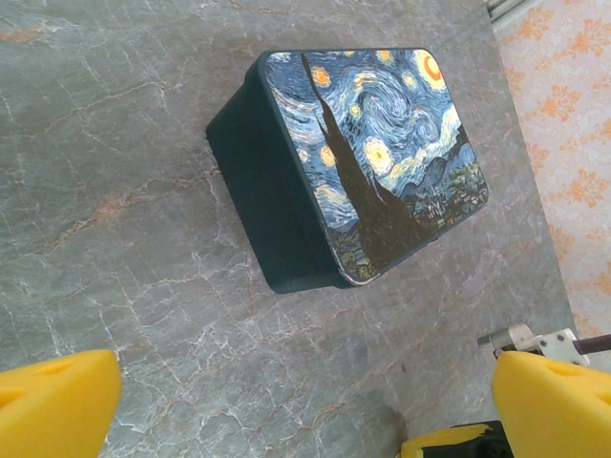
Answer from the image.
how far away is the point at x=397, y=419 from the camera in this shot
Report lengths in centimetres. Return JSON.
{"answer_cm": 28.1}
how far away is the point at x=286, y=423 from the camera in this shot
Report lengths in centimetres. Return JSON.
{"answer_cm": 22.8}
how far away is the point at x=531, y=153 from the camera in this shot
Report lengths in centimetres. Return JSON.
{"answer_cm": 62.2}
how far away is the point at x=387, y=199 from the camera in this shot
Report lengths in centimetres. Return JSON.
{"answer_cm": 21.5}
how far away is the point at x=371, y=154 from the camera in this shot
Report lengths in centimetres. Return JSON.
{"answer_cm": 21.6}
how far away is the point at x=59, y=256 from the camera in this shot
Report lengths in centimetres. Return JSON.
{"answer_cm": 18.0}
